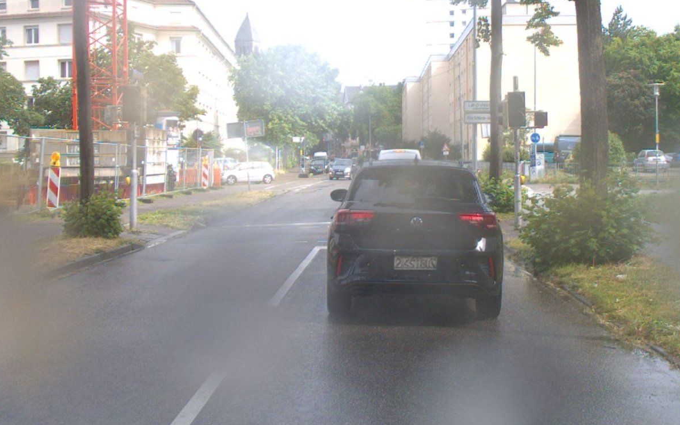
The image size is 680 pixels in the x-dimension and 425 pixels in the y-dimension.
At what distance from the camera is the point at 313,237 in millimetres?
8742

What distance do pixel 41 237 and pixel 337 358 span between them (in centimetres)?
1149

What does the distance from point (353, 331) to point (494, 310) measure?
133 centimetres

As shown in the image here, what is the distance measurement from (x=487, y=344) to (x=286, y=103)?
236 feet

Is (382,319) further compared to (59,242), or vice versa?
(59,242)

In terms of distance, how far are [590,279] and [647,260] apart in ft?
5.71

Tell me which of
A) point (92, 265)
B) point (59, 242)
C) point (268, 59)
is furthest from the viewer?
point (268, 59)

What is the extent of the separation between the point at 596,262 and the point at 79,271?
25.4ft

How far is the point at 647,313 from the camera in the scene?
29.1 ft

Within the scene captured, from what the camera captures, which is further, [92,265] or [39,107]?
[39,107]

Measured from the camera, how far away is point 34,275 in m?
13.0

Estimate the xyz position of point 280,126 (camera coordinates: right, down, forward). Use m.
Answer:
(-5.04, -6.95, 78.61)

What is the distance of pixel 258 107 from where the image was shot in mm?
79710

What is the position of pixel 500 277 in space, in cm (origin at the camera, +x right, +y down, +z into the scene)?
(152, 58, 866)

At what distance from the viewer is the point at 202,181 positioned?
45.3 meters

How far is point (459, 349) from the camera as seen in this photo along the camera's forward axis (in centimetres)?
832

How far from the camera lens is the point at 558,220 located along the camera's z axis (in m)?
12.8

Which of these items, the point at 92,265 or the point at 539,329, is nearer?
the point at 539,329

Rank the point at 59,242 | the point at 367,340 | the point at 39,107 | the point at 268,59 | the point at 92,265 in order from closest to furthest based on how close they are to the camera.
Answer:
the point at 367,340, the point at 92,265, the point at 59,242, the point at 39,107, the point at 268,59

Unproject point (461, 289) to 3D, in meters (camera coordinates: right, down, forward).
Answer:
(1.13, 0.69, 8.56)

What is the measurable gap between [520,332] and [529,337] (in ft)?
0.56

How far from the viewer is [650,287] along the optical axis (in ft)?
33.8

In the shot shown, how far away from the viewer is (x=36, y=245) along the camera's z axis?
16327 millimetres
